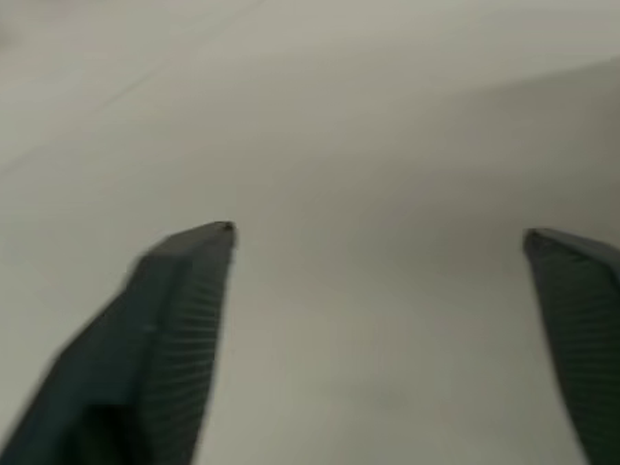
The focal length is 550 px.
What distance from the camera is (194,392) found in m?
0.076

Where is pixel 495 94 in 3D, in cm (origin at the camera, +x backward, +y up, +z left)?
(-16.7, 4.4, -5.9)

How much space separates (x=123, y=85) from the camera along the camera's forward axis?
0.243 meters

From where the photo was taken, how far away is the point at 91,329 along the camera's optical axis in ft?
0.222

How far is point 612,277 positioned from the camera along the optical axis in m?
0.069

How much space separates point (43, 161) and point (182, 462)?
183 millimetres

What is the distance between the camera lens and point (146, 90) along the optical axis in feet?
0.773

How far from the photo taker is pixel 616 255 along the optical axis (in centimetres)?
7.4

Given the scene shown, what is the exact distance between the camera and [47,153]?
22.6cm

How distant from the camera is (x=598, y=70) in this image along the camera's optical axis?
0.161 metres

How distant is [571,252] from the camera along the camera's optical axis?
0.080 m

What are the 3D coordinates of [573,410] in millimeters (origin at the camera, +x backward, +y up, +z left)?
(-80, -27, -40)

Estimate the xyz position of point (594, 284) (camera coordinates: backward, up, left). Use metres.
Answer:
(-0.073, -0.007, -0.040)
